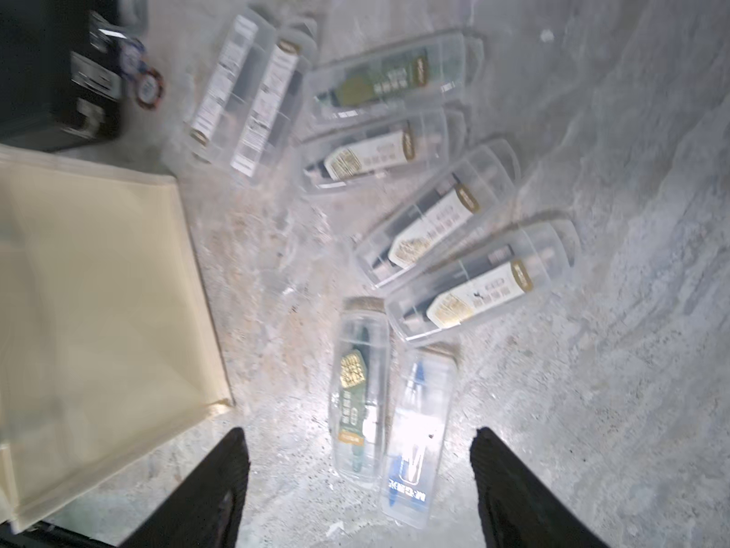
Question: How far off is the spot at pixel column 671, row 392 from whoever took this picture in mm? Digits only.
Answer: 209

Question: In this picture, how far from the camera is the spot at pixel column 392, row 156 in mm? Digits only.
Answer: 251

Question: What's the straight distance from the spot at pixel column 671, row 392 over to the spot at pixel column 456, row 91 in mm? Digits only.
Answer: 242

Question: camera to the spot at pixel column 456, row 91 distance pls
(in mm) Digits only.
Answer: 238

Question: So how far away from us is the spot at pixel column 587, row 255 in this picture in mm? Digits only.
Answer: 219

